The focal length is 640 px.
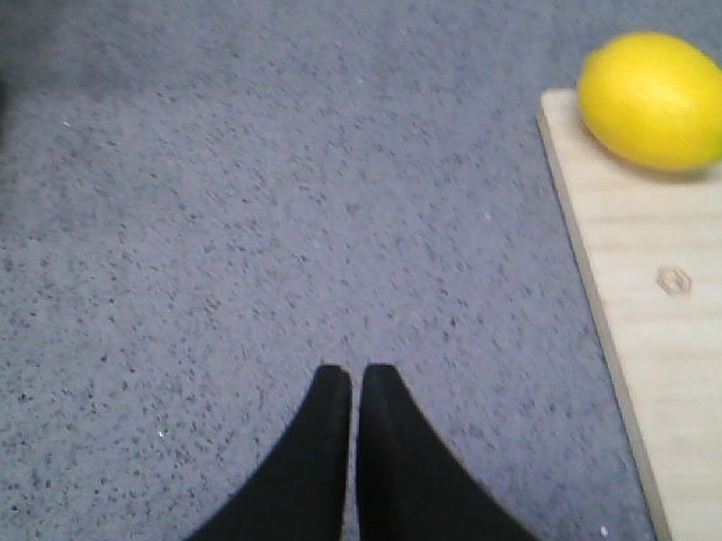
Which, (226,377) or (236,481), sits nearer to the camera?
(236,481)

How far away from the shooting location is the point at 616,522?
294 millimetres

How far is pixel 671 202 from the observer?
359 millimetres

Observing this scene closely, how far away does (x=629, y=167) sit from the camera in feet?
1.218

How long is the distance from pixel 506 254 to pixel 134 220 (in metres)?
0.216

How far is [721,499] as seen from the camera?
28.0 cm

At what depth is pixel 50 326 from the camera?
0.344m

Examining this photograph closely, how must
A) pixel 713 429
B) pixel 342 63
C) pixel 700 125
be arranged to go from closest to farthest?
pixel 713 429
pixel 700 125
pixel 342 63

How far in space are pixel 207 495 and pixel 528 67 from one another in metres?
0.337

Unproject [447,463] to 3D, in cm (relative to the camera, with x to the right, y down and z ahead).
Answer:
(1.1, 2.3, 8.1)

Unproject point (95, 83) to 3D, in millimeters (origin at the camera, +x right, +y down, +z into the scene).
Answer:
(-182, -128, 437)

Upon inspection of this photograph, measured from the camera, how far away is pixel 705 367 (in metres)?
0.310

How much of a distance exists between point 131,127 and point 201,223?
9.5 centimetres

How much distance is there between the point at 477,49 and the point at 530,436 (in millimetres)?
275

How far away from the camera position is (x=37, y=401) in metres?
0.323

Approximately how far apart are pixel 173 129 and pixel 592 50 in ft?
0.967

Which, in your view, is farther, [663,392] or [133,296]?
[133,296]

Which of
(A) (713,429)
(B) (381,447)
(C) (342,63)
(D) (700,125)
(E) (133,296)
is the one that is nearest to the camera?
(B) (381,447)

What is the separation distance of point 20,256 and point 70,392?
3.68 inches

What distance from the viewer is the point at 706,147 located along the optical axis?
1.081 ft

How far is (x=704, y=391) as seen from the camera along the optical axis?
304 mm

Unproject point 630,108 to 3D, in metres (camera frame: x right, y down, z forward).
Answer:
(0.140, -0.085, 0.334)

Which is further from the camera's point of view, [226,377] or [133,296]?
[133,296]
